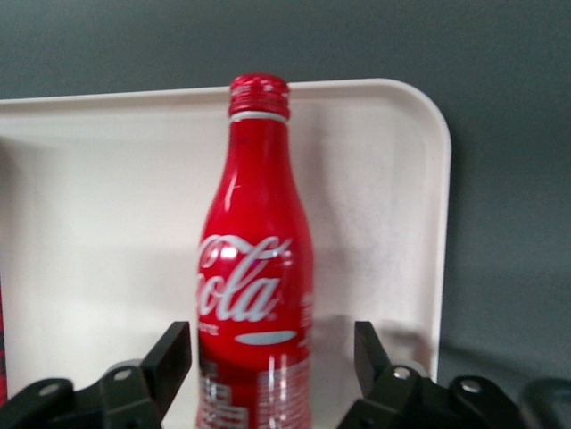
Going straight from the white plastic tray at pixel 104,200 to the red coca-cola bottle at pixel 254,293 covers 0.147 metres.
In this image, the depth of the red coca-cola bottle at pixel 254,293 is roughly 0.130 metres.
